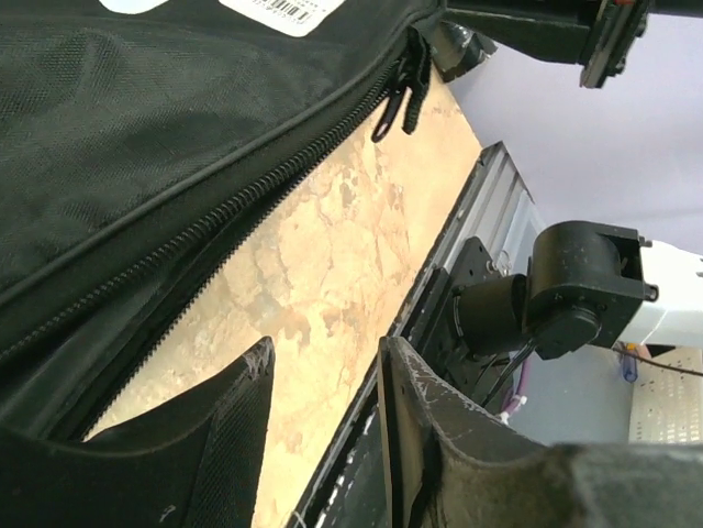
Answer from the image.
What distance is there between the surface at column 490, row 392 and the surface at column 416, row 492, in centimeters? 35.0
Guess how far the surface at column 490, row 392 is from the lens. Report lengths in centimeters. 40.6
Estimate how far from the lens the surface at column 416, row 492 is. Report lengths in centimeters. 8.1
Of the surface at column 646, row 200 and the surface at column 470, row 228, which sits deeper in the scene? surface at column 646, row 200
How far off is the surface at column 489, row 197 from whoever took this picture, in centimeters? 55.2
Quick one: the surface at column 332, row 493 nearer the lens than the surface at column 343, row 240? yes
Between the surface at column 470, row 228 and the surface at column 646, row 200, what's the distance, in centimeters? 26.1
Measure the straight-line distance from the surface at column 332, row 493 to the surface at column 489, row 197. Report lengths in centimeters. 38.9
